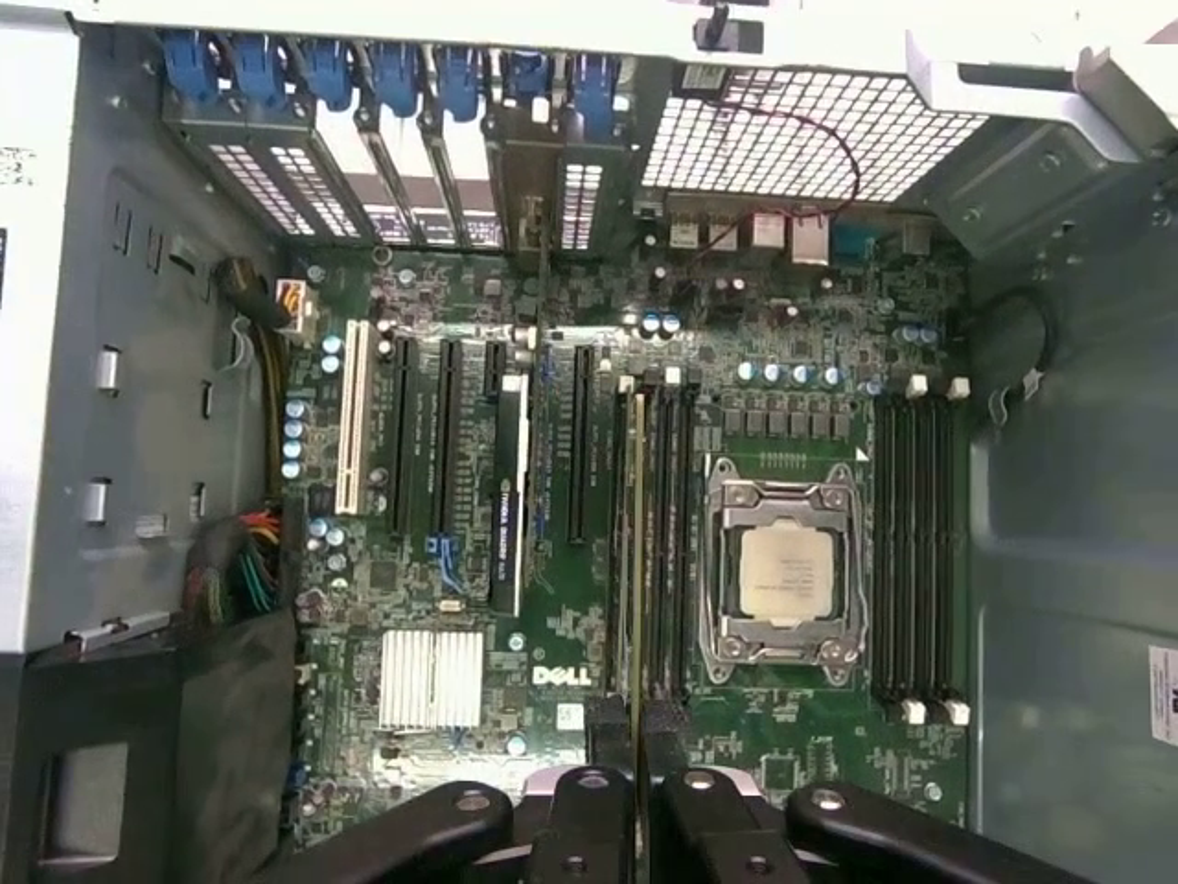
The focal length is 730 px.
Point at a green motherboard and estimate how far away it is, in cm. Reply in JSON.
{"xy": [669, 369], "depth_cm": 32.4}
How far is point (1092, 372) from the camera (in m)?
0.276
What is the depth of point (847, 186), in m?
0.302
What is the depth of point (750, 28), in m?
0.198
